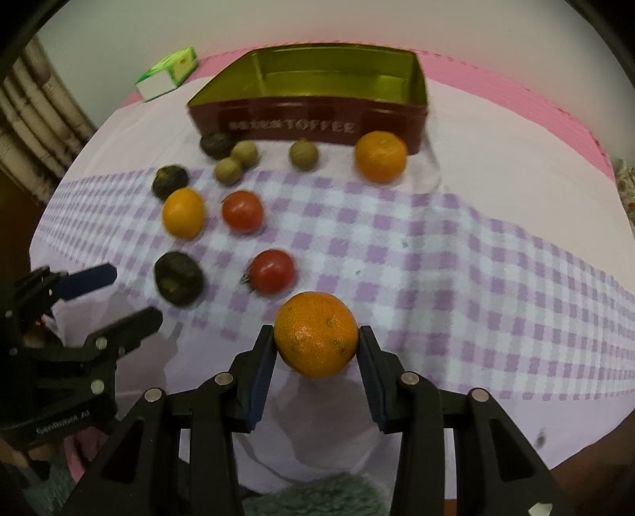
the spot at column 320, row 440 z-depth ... 120 mm.
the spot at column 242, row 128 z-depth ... 200 mm.
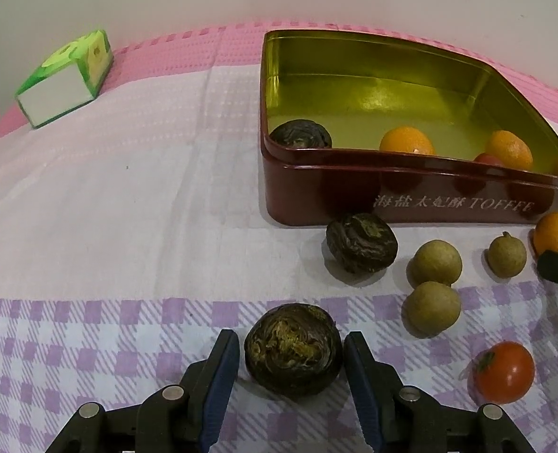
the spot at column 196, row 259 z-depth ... 144 mm.
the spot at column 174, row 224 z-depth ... 156 mm.
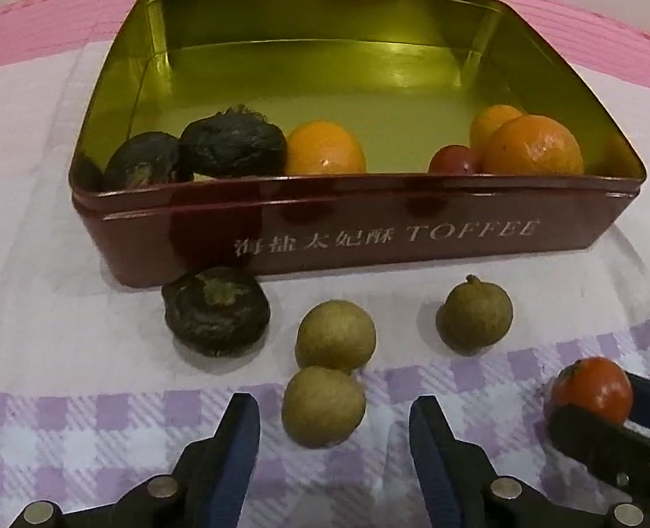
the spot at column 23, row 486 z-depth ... 106 mm.
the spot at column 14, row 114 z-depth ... 204 mm.
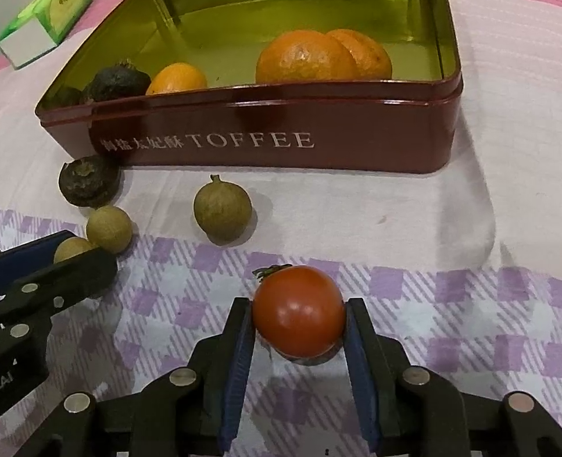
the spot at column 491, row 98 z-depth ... 158 mm.
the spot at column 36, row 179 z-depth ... 221 mm.
